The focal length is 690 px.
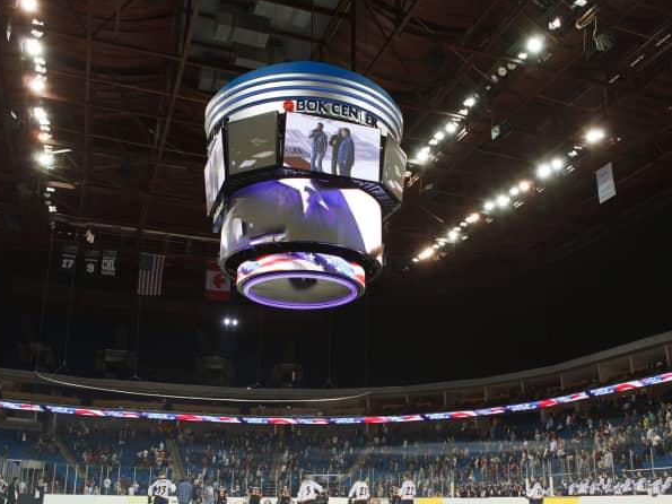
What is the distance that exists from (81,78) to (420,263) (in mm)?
17660

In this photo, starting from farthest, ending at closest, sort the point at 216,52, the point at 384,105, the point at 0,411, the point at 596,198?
the point at 0,411
the point at 596,198
the point at 216,52
the point at 384,105

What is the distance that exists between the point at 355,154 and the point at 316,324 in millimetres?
28781

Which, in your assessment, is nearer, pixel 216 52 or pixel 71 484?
pixel 216 52

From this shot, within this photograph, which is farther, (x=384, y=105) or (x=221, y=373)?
(x=221, y=373)

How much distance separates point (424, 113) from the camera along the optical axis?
18238 millimetres

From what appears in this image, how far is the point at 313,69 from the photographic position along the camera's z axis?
978 centimetres

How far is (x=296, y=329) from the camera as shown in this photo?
38.1m

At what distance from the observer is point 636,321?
25579mm

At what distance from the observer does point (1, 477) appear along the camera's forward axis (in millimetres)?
25515

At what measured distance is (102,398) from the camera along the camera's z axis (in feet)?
120

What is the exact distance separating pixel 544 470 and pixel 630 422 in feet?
12.0

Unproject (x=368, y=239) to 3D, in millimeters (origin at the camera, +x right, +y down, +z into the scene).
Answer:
(458, -180, 9584)

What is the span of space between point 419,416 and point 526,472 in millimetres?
8492

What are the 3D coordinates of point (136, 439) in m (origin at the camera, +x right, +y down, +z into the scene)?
(-10.18, 9.53, 35.13)

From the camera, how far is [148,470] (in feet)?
102

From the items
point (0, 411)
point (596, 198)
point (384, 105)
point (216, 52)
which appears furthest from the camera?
point (0, 411)

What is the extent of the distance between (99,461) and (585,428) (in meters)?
21.8

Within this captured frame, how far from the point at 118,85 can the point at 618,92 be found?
12357 mm

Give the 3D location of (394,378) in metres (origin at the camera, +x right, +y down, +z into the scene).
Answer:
(3.03, 6.48, 35.25)

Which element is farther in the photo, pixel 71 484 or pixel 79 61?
pixel 71 484

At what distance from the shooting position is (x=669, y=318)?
2418 centimetres

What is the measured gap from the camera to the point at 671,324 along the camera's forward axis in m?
24.1
